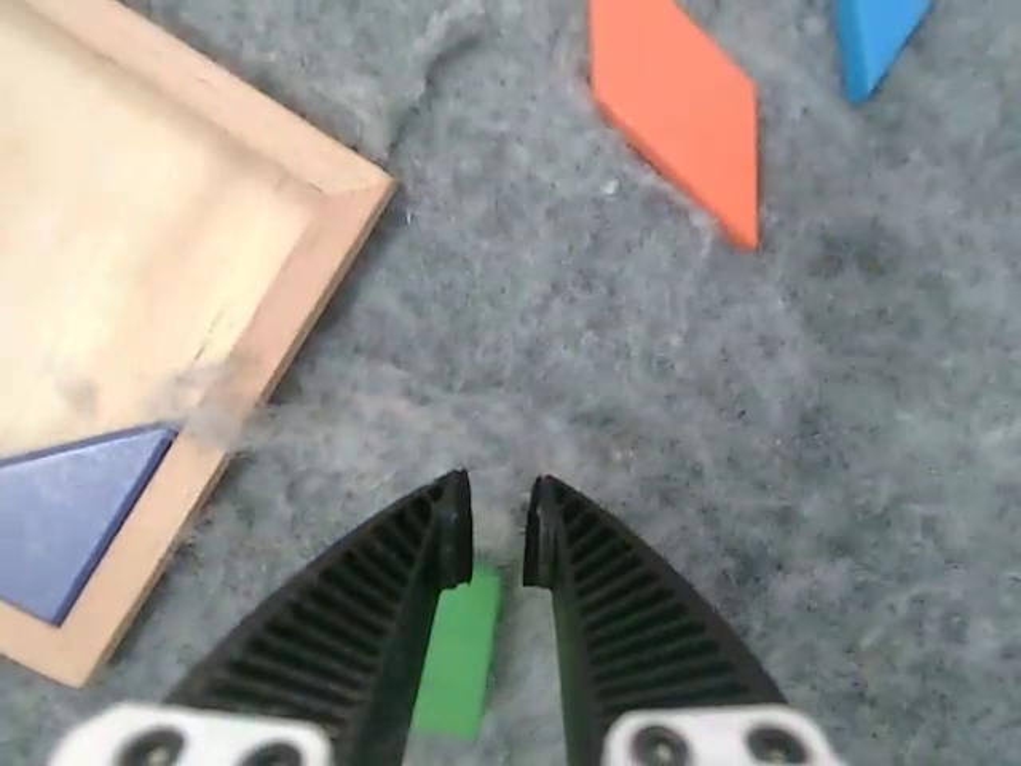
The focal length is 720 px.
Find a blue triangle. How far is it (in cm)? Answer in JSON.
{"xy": [875, 37], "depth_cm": 16.0}
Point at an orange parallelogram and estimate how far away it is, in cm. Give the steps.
Position in the image: (674, 109)
Edge pixels: (642, 152), (734, 64)
Size in the image = √((734 − 642)² + (152 − 64)²) = 127 px
Real size ≈ 2.7 cm
Depth = focal length × real size ÷ size in the image = 720 × 2.7 ÷ 127 = 15.3 cm
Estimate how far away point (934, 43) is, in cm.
16.8
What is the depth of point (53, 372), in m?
0.148
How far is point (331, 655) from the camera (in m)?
0.088
